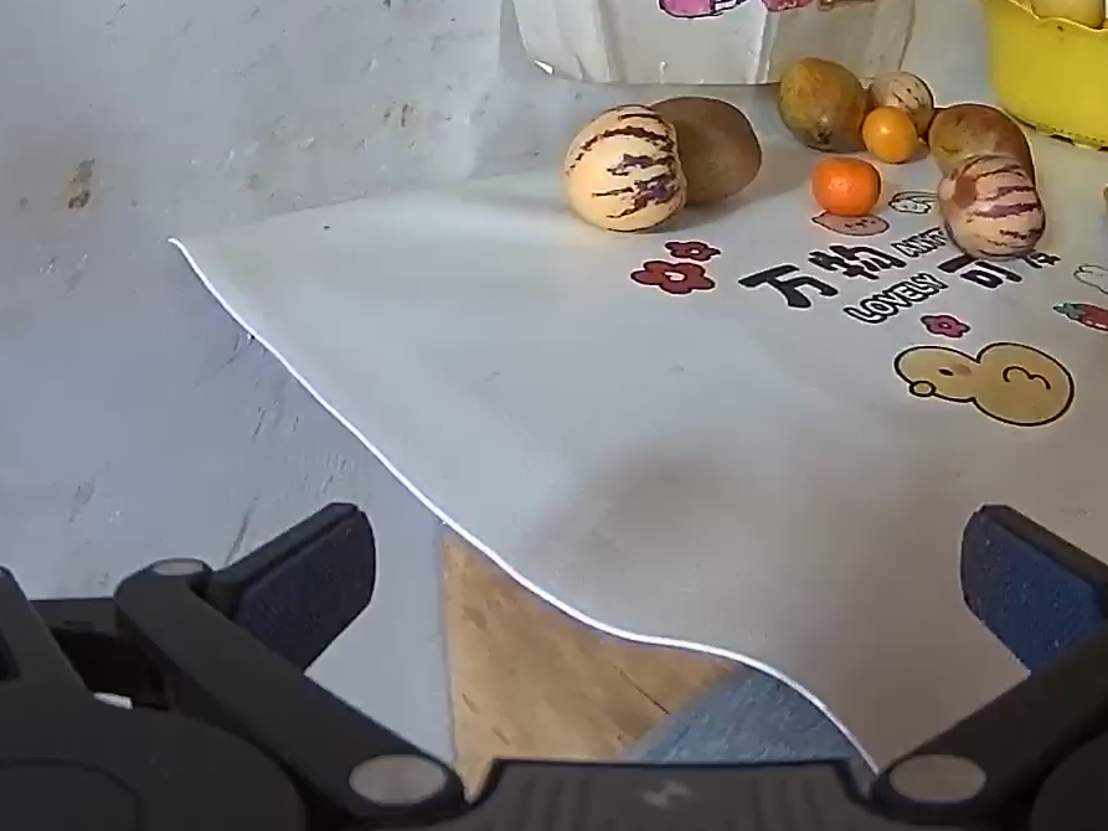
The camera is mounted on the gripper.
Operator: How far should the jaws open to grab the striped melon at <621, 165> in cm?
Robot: 4.8 cm
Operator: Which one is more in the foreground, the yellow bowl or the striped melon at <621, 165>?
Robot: I'd say the striped melon.
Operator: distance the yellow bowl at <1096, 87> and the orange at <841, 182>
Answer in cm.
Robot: I get 30.6 cm.
